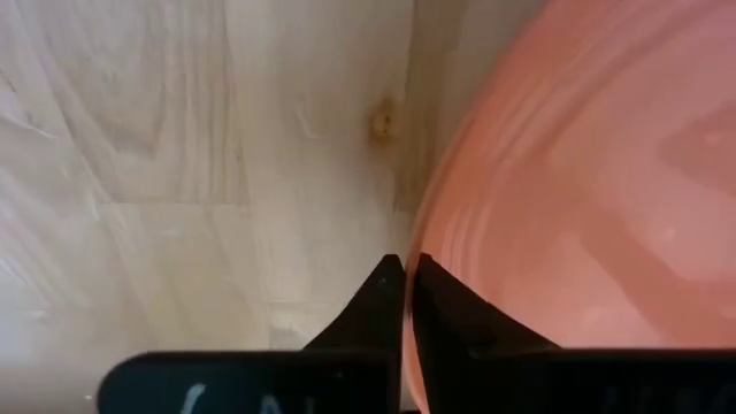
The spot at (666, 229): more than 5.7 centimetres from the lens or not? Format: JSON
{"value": true}
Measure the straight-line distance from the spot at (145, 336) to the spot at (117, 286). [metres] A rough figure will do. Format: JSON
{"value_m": 0.03}
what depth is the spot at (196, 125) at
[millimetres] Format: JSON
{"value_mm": 108}
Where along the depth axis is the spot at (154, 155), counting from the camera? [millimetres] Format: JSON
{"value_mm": 111}
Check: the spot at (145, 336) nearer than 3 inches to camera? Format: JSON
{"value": false}
